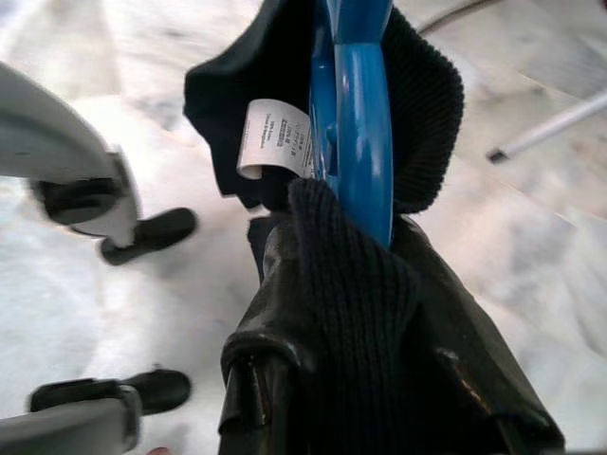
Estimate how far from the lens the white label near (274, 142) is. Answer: I'd say 0.129 meters.
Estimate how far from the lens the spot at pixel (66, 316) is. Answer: I'd say 0.696 meters.
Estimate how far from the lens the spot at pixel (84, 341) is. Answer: I'd say 0.685 meters.
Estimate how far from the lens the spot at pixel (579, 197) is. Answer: I'd say 0.884 meters.
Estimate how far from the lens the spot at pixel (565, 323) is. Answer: I'd say 0.807 meters.
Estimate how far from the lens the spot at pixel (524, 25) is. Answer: I'd say 1.002 meters.
